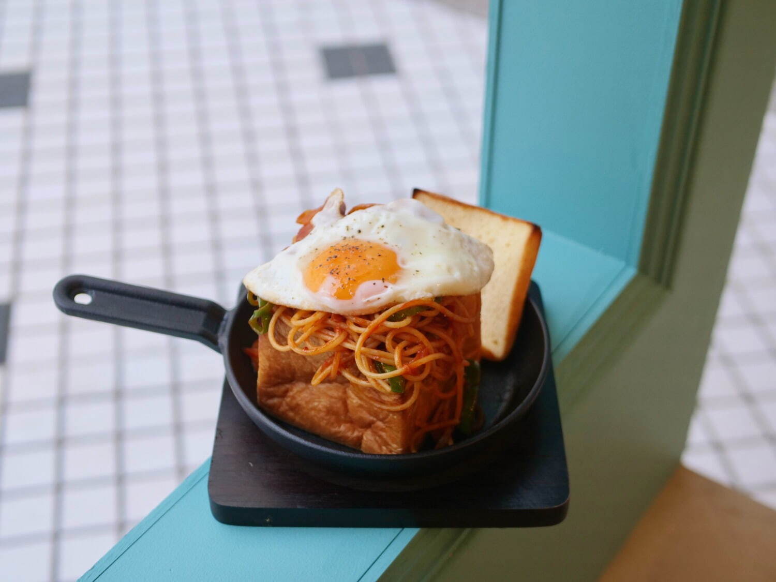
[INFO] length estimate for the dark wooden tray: 170 millimeters.
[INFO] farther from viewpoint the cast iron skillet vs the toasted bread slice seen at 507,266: The toasted bread slice.
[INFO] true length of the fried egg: 116 millimeters.
